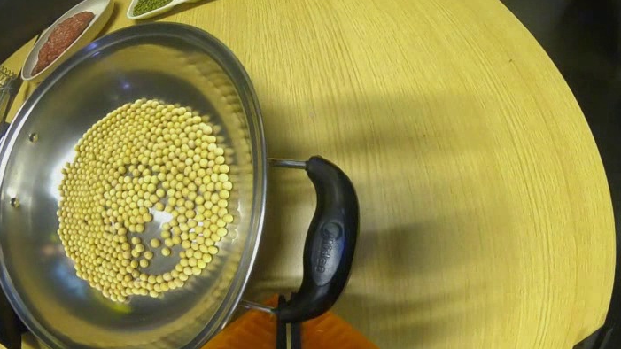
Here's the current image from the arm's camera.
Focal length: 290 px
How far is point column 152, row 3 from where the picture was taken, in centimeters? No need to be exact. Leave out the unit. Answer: 28
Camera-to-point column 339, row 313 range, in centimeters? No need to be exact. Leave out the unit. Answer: 16
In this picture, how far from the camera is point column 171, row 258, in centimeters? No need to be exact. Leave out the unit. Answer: 17
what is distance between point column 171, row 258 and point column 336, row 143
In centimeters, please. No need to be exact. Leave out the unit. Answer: 15
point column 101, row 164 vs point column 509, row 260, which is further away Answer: point column 101, row 164
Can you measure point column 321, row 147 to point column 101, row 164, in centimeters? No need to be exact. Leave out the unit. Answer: 19
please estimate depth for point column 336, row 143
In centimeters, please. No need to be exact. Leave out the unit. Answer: 20
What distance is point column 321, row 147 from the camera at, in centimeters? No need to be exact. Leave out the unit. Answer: 20
